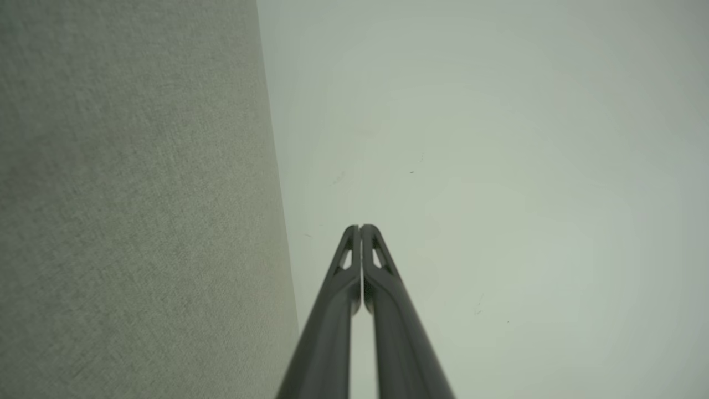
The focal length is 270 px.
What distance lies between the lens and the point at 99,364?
121 mm

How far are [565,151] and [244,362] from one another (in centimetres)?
66.2

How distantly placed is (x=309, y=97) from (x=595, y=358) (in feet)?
3.70

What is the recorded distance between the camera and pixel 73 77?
0.10 meters

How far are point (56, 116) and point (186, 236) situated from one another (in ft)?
0.33

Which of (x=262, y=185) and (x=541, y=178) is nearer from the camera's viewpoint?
(x=262, y=185)

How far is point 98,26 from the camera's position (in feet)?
0.38

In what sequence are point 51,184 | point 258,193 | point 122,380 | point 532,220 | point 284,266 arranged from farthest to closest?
point 532,220, point 284,266, point 258,193, point 122,380, point 51,184

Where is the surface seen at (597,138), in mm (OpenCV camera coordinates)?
(497, -106, 527)

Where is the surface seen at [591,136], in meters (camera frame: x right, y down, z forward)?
(0.481, -0.110, 0.526)

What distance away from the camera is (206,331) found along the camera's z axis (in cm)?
20.3

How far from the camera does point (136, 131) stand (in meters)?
0.14

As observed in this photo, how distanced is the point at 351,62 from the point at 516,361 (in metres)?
0.97

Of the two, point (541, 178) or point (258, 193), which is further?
point (541, 178)

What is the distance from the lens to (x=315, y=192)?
603mm

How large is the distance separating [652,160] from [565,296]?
0.38 meters

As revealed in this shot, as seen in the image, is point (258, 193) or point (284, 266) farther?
point (284, 266)

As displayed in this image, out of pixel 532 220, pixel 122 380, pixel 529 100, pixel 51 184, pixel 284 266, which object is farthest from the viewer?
pixel 532 220

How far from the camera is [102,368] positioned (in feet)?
0.40

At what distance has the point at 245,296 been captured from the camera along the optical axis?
0.877 feet

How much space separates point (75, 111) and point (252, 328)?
0.25 metres

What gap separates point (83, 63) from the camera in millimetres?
109

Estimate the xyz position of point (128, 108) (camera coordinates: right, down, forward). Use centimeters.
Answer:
(-11.2, -4.2, 13.4)
